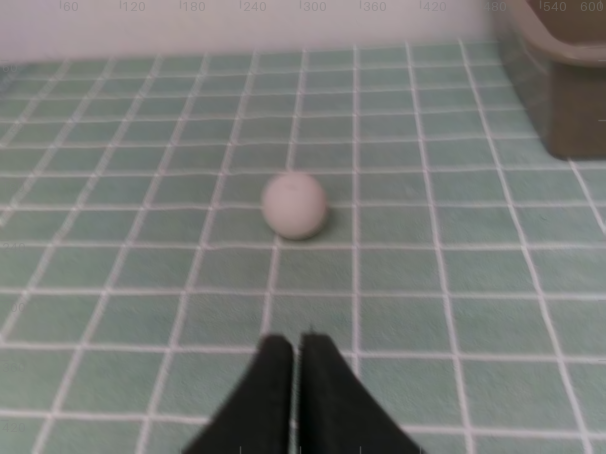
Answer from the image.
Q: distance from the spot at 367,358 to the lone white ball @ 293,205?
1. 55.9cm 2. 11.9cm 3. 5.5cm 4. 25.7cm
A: 2. 11.9cm
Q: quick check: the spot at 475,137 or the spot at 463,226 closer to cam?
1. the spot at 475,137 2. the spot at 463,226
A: 2. the spot at 463,226
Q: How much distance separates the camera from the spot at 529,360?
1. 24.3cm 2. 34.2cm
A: 2. 34.2cm
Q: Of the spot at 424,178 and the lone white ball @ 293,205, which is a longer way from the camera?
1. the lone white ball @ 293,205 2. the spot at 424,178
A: 2. the spot at 424,178
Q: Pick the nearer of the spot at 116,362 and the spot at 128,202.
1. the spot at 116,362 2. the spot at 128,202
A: 1. the spot at 116,362
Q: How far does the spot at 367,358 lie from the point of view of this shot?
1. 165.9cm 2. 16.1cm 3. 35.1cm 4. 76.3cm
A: 3. 35.1cm
